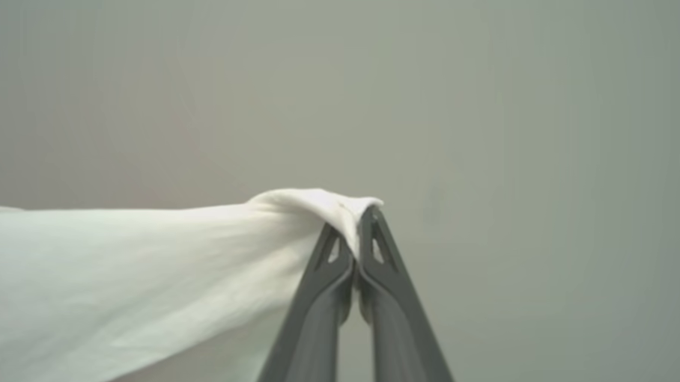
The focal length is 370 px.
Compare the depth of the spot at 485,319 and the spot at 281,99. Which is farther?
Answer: the spot at 485,319
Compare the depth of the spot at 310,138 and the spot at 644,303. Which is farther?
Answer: the spot at 644,303
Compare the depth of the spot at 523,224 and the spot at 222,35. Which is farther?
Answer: the spot at 523,224
